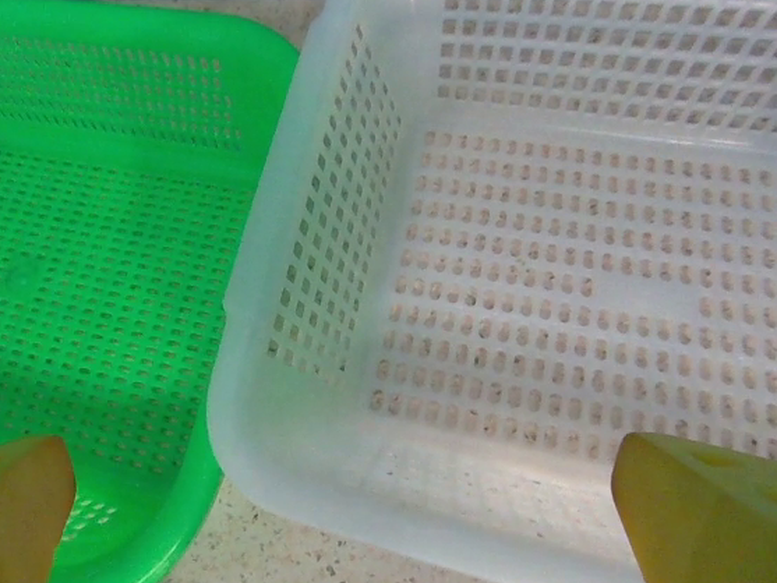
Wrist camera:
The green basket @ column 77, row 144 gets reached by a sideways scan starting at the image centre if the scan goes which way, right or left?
Left.

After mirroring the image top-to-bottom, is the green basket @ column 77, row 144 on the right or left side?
Left.

